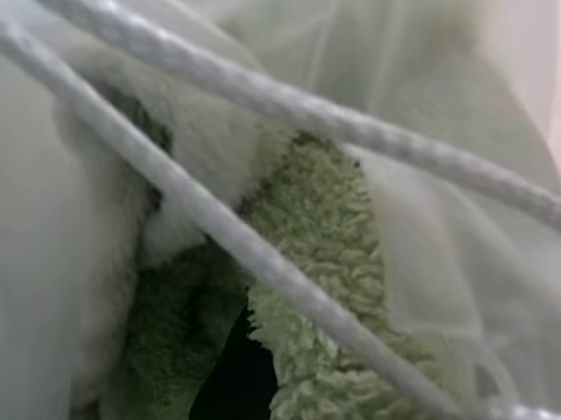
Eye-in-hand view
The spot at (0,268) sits 7.0 cm from the camera.
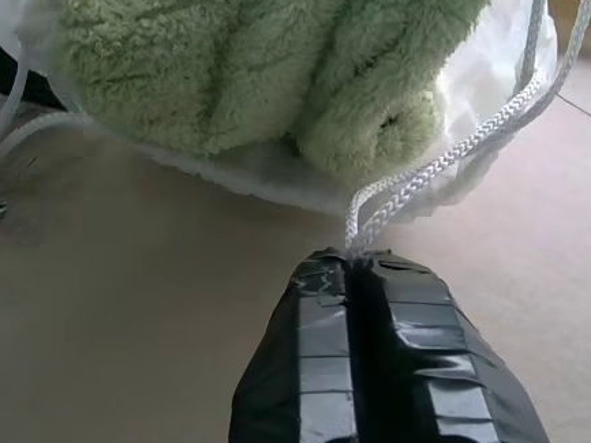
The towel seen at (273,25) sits 10.3 cm from the camera.
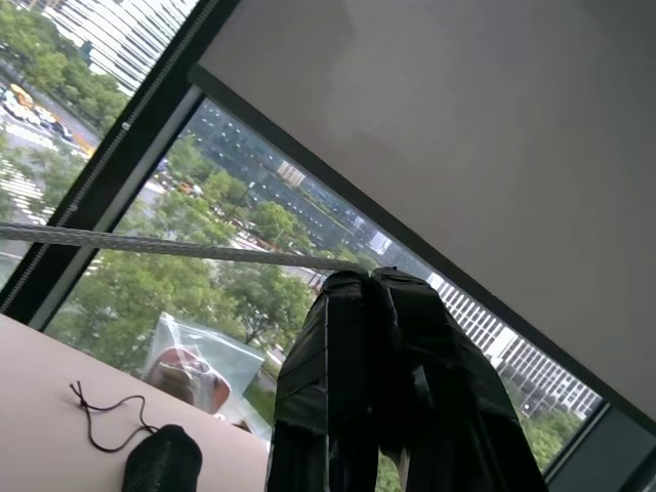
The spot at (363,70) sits 74.0 cm from the camera.
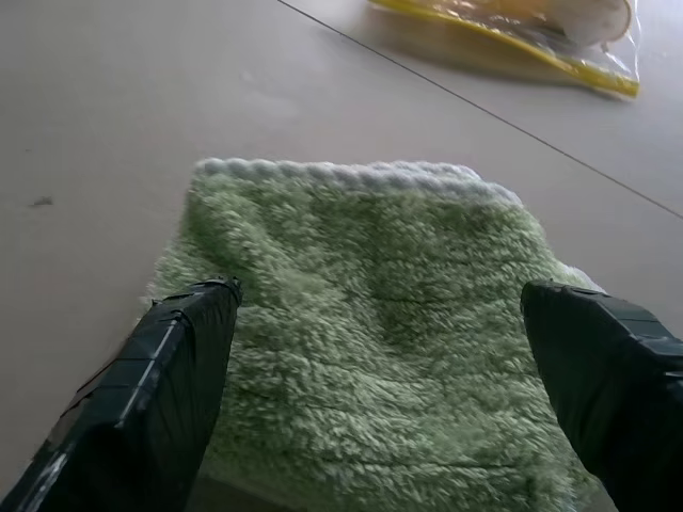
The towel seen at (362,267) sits 12.8 cm from the camera.
